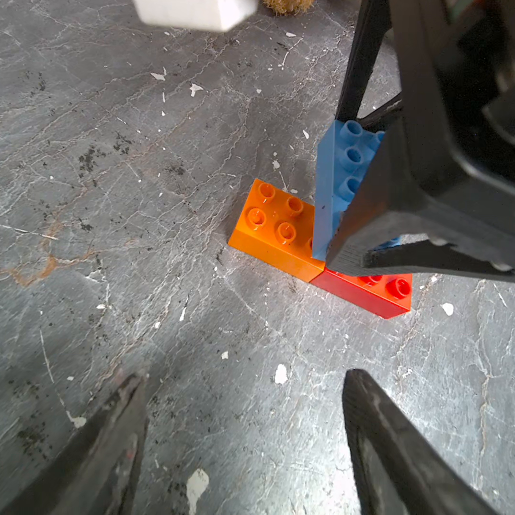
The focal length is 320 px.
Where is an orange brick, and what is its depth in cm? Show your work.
Pixel: (272, 234)
Edges: (270, 264), (301, 200)
Apparent size = √((301 − 270)² + (264 − 200)²) = 71 px
Real size ≈ 3.5 cm
Depth = focal length × real size / apparent size = 320 × 3.5 / 71 = 15.8 cm
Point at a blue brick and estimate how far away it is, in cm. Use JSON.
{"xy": [346, 150], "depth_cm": 14.9}
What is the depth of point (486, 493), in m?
0.150
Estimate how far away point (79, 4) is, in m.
0.226
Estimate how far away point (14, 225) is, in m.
0.148
